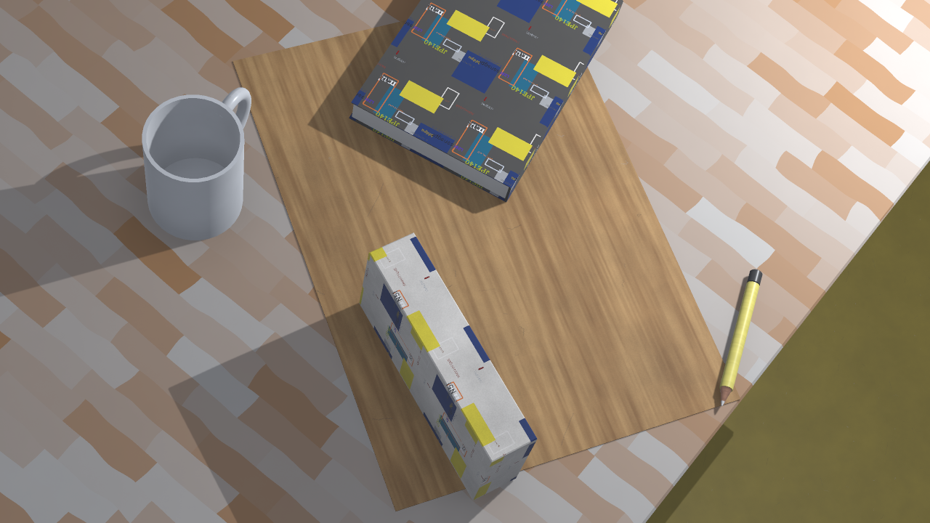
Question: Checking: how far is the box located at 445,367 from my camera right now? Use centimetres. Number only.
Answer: 108

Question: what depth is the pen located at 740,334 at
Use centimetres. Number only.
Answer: 122

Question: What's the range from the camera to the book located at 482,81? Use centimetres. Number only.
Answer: 127

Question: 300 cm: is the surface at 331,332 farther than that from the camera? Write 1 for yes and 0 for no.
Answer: 0

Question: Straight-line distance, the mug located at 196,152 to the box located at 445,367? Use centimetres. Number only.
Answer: 28

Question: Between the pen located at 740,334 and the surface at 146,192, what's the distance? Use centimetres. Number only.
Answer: 47

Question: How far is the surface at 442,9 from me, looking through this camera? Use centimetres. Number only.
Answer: 129

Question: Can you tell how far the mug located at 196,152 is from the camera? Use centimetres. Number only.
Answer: 122

